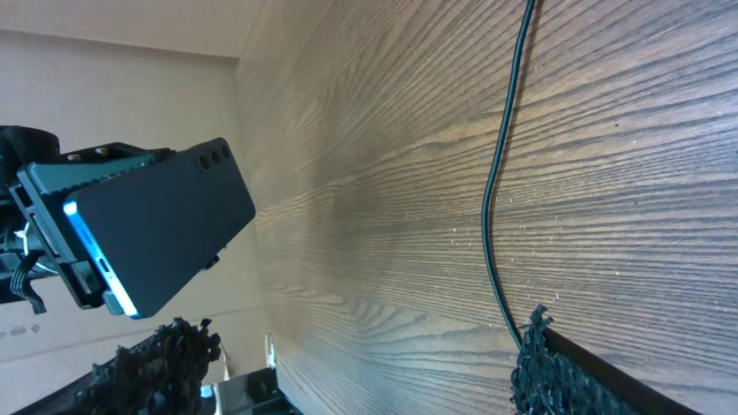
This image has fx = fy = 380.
What's the distance from my viewpoint to point (83,54)? No need to be exact. Spell it out.
Answer: Eighty centimetres.
Could you figure out which of point (123,166) and point (22,364) is farther away?
Answer: Point (22,364).
Please compare point (596,288) and point (344,47) and say which is nearer to the camera.
Answer: Point (596,288).
Point (419,28) and point (346,193): which one is nearer to the camera?
Answer: Point (419,28).
How far apart are point (123,166) and point (22,364) in real space, point to point? No need to be exact. Spell it out.
Answer: Seventy-three centimetres.
Distance from point (344,47) to point (346,193)? No need to be exact. Spell it out.
Answer: Eighteen centimetres.
